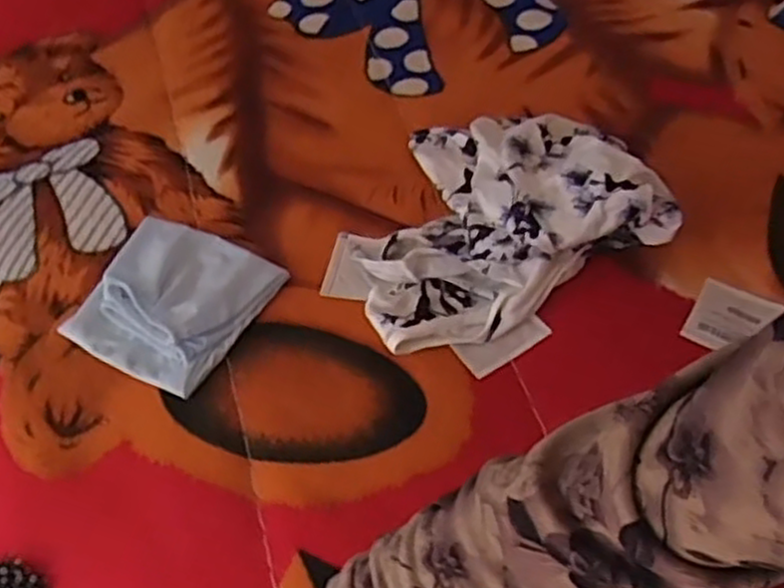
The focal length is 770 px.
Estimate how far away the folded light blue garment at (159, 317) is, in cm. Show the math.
Edges: (224, 239), (120, 372)
Physical size ≈ 15.2 cm
Apparent size = √((224 - 120)² + (372 - 239)²) = 169 px
Depth = focal length · physical size / apparent size = 770 · 15.2 / 169 = 69.3 cm
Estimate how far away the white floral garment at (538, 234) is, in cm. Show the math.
Edges: (358, 244), (661, 244)
Physical size ≈ 27.9 cm
Apparent size = 661 - 358 = 303 px
Depth = focal length · physical size / apparent size = 770 · 27.9 / 303 = 70.9 cm
